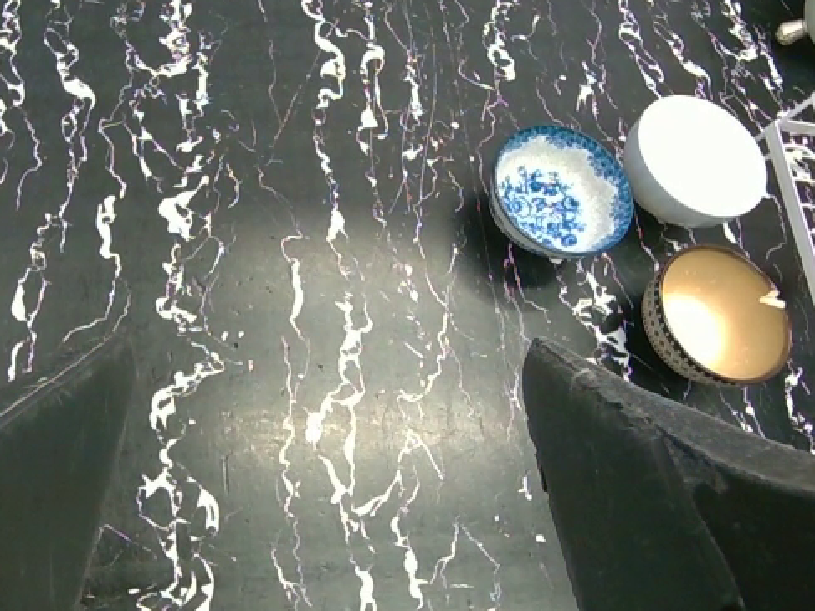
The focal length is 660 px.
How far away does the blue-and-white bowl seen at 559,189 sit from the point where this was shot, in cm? Approx. 56.2 cm
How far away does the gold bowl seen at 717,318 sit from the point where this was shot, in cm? Approx. 52.7 cm
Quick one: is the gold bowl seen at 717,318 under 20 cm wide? Yes
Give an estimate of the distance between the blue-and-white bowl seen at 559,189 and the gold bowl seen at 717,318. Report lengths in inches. Approx. 6.4 in
